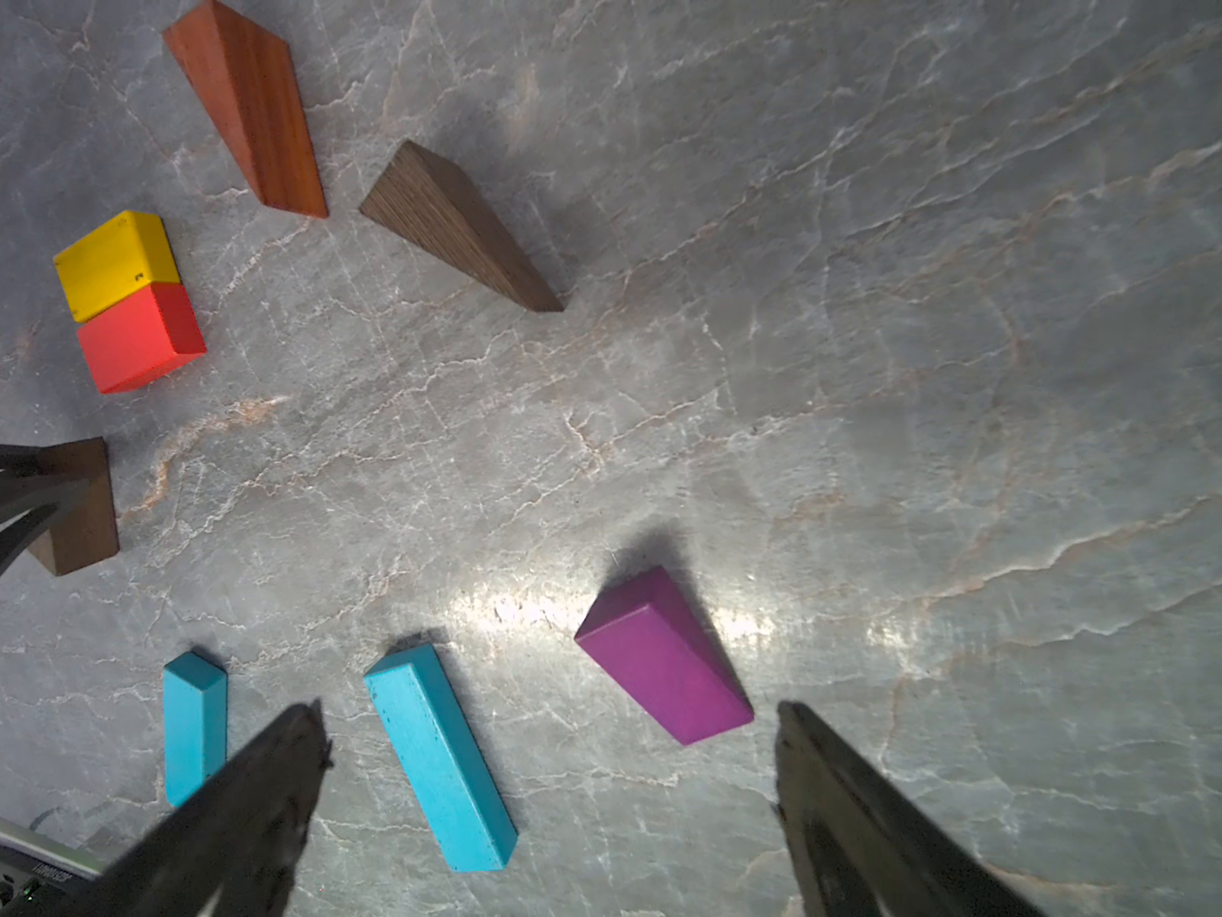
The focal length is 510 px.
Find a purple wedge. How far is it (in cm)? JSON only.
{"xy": [664, 659], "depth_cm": 16.3}
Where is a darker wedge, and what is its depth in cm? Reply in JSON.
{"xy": [462, 231], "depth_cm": 14.8}
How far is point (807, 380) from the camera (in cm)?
15.2
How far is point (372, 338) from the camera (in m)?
0.201
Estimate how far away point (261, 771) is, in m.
0.078
